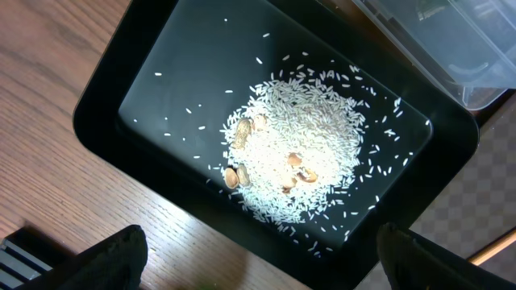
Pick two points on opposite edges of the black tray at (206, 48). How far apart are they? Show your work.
True span ≈ 27.1 cm
Opposite edges: (120, 24), (420, 212)
Apparent span = sqrt((420 - 120)^2 + (212 - 24)^2) = 354 px
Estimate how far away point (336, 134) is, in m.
0.232
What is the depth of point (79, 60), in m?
0.233
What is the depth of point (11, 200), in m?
0.263
